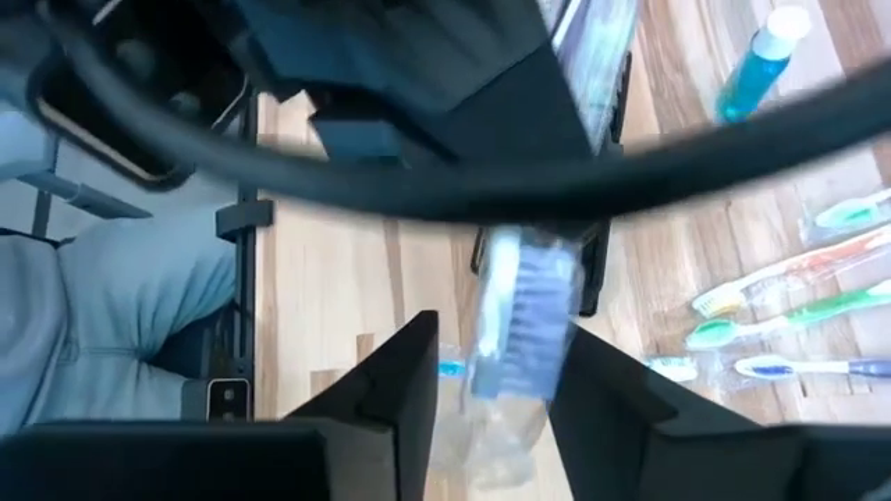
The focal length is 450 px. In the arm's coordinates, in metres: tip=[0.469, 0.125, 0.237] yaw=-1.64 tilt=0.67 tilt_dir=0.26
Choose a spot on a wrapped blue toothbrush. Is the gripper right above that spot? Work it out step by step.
Wrapped blue toothbrush: at (522, 313)
Where the gripper would land: (488, 329)
Gap right in the image: about 0.009 m
Gap up in the image: about 0.003 m
Image right, in the arm's axes = (cos(yaw), sin(yaw)) = (cos(-1.64), sin(-1.64)) = (-0.069, -0.998)
Image up, in the arm's axes = (-sin(yaw), cos(yaw)) = (0.998, -0.069)
Move = gap right * image right + gap up * image up = 0.009 * (-0.069, -0.998) + 0.003 * (0.998, -0.069) = (0.002, -0.009) m
New position = tip + move = (0.469, 0.125) + (0.002, -0.009) = (0.471, 0.116) m
Length of the move = sqrt(0.002^2 + (-0.009)^2) = 0.009 m
Lined up (within 0.02 m)? 0.009 < 0.02, so yes
